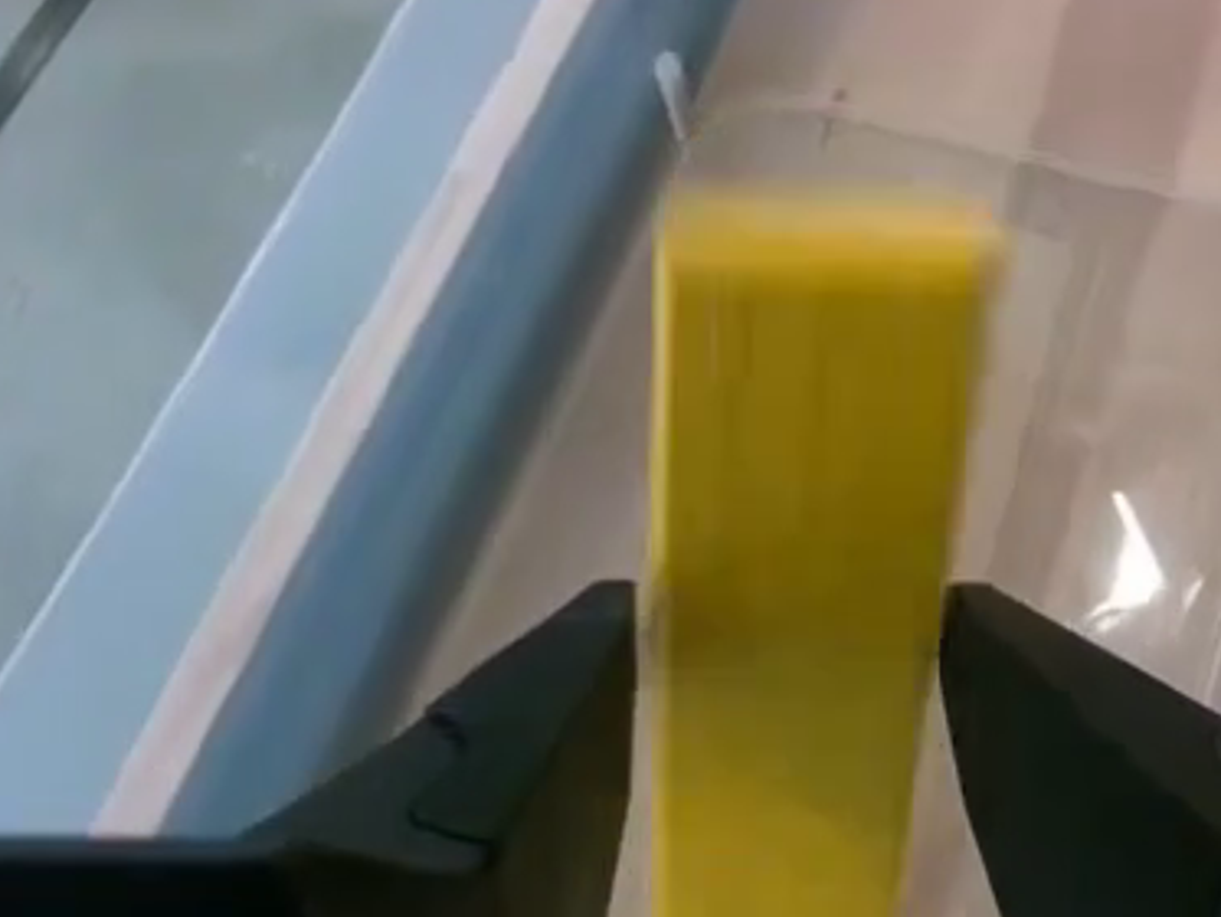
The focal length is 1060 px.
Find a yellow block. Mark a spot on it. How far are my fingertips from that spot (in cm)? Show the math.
Where the fingertips would meet: at (809, 637), depth ≈ 11.0 cm
Yellow block: at (823, 289), depth ≈ 9.1 cm
Ahead = object depth - fingertip depth = 9.1 - 11.0 = -1.9 cm
Right of the fingertips ≈ 0.0 cm
Down from the fingertips ≈ -3.3 cm
Total distance = √(ahead² + right² + down²) = √((-1.9)² + 0.0² + (-3.3)²) = 3.8 cm
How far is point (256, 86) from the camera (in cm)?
124.0
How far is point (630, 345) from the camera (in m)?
0.200
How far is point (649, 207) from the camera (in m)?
0.209
